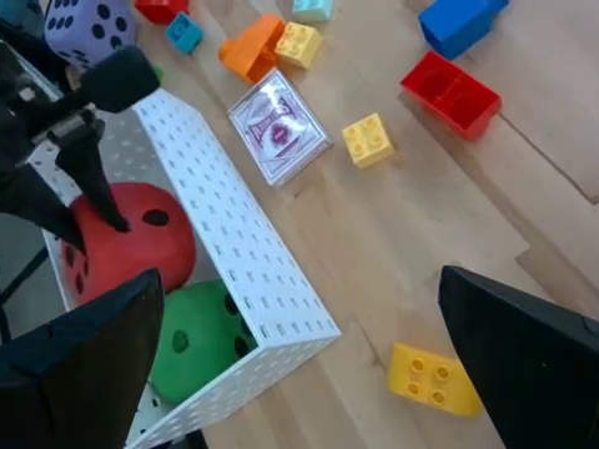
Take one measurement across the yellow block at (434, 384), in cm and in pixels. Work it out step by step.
Real size ≈ 3.3 cm
Endpoints: (429, 405), (443, 357)
Apparent size = √((443 − 429)² + (405 − 357)²) = 50 px
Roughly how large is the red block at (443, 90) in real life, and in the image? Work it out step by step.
Real size ≈ 6.5 cm
Endpoints: (413, 69), (489, 121)
Apparent size = √((489 − 413)² + (121 − 69)²) = 92 px
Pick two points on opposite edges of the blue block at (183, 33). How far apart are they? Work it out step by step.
Real size ≈ 3.8 cm
Endpoints: (173, 22), (195, 45)
Apparent size = √((195 − 173)² + (45 − 22)²) = 32 px
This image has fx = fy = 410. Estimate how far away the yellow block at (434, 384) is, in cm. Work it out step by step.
Depth = focal length × real size ÷ apparent size = 410 × 3.3 ÷ 50 = 27.1 cm
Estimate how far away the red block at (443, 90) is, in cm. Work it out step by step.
Depth = focal length × real size ÷ apparent size = 410 × 6.5 ÷ 92 = 29.0 cm
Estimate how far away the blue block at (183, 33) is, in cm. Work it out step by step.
Depth = focal length × real size ÷ apparent size = 410 × 3.8 ÷ 32 = 48.7 cm
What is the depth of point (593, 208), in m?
0.26
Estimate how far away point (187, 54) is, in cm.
47.6
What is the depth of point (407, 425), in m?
0.29
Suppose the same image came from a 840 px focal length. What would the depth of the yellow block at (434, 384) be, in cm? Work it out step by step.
Depth = focal length × real size ÷ apparent size = 840 × 3.3 ÷ 50 = 55.4 cm
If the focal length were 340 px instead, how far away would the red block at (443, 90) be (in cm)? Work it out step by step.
Depth = focal length × real size ÷ apparent size = 340 × 6.5 ÷ 92 = 24.0 cm
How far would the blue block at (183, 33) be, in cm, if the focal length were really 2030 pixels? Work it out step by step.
Depth = focal length × real size ÷ apparent size = 2030 × 3.8 ÷ 32 = 241.1 cm
